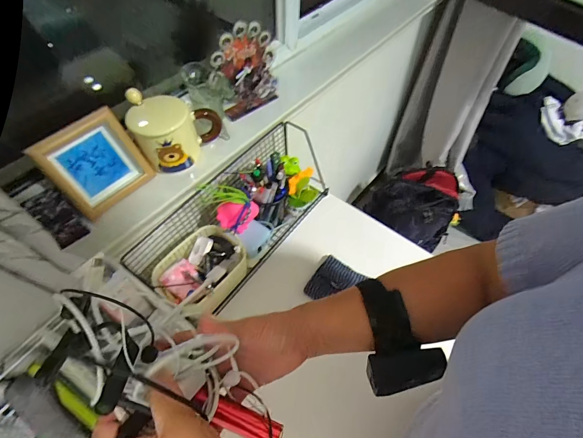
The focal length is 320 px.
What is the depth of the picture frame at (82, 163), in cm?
47.1
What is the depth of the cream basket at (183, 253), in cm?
58.0
